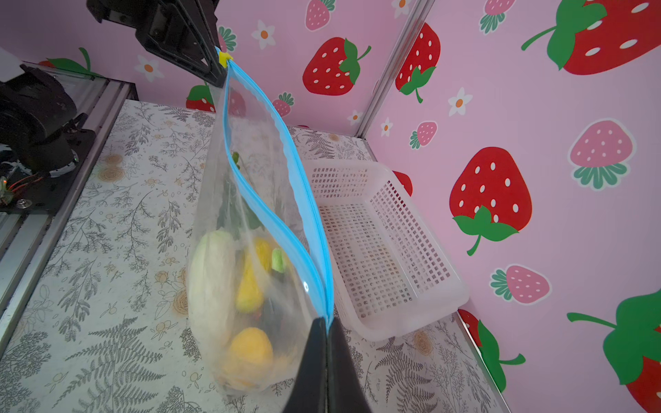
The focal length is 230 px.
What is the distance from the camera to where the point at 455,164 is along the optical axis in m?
0.578

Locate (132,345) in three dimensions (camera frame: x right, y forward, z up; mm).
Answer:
(-258, 306, -179)

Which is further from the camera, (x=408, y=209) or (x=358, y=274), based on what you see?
(x=408, y=209)

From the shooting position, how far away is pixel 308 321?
10.3 centimetres

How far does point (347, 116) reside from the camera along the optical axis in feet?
2.853

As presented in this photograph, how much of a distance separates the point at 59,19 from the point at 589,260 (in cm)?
110.5

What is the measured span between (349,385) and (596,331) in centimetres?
52.0

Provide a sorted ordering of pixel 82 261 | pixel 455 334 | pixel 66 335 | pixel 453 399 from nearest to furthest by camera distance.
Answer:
pixel 66 335, pixel 82 261, pixel 453 399, pixel 455 334

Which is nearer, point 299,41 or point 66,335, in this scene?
point 66,335

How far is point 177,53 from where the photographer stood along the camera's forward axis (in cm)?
22.2

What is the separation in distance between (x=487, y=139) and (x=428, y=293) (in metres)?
0.342

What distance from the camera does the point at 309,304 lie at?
0.103 metres

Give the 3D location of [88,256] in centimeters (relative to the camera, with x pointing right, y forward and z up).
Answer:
(-36.1, 35.0, -8.0)

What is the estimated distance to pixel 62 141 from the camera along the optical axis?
15.30 inches

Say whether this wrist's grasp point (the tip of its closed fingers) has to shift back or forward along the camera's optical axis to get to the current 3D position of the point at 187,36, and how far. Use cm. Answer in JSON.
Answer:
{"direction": "forward", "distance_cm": 13.4}

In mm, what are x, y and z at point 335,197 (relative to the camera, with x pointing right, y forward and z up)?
(22, 597, 9)

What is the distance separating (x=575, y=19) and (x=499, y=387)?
2.114 feet

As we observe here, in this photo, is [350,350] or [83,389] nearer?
[83,389]

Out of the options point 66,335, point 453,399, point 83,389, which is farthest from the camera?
point 453,399

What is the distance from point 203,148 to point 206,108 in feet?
0.709

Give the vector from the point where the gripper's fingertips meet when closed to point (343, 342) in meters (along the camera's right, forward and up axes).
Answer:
(0.007, -0.015, 0.005)

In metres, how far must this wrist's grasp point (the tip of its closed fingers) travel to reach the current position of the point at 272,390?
0.316

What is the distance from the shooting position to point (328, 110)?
832 millimetres

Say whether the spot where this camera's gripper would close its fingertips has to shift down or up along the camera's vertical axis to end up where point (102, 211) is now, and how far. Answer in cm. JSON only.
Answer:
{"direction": "up", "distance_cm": 3.4}

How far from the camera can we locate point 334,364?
6.9 centimetres

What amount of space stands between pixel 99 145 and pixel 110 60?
25.3 centimetres

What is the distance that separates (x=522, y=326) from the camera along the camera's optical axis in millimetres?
437
